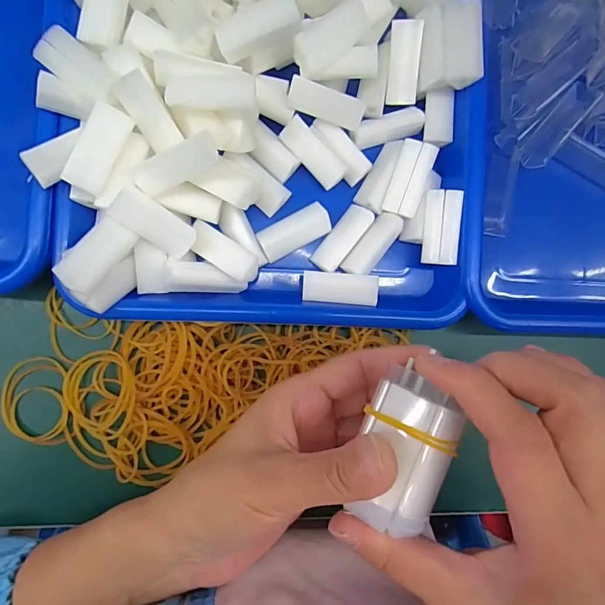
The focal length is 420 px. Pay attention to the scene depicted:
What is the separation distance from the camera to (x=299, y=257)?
0.866ft

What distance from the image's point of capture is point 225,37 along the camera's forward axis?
0.22 meters

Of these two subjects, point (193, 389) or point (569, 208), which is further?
point (569, 208)

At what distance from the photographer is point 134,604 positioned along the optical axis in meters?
0.19

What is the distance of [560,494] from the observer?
13.5cm

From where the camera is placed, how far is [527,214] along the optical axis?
275 millimetres

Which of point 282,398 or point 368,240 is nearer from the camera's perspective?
point 282,398

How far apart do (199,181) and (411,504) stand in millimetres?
186

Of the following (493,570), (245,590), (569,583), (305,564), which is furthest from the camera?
(305,564)

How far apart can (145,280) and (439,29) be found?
22.5 cm

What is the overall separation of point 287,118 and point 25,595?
0.945 feet

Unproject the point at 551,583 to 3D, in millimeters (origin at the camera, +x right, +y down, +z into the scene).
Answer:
(81, 92, 136)

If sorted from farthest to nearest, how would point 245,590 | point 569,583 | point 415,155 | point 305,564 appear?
point 415,155
point 305,564
point 245,590
point 569,583

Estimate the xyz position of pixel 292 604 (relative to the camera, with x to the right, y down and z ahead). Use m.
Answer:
(-0.005, 0.143, 0.197)

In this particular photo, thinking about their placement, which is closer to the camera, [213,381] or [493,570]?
[493,570]

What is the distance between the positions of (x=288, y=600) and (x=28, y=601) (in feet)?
0.41

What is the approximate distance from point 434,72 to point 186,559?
285 millimetres

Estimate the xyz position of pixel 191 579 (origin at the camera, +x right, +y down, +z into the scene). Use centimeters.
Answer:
(-4.9, 12.1, 18.3)

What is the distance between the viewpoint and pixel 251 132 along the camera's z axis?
0.24 m

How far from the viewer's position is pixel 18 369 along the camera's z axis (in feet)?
0.84

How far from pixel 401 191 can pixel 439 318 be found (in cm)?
8.1

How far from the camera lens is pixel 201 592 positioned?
0.632ft

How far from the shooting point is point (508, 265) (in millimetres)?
273
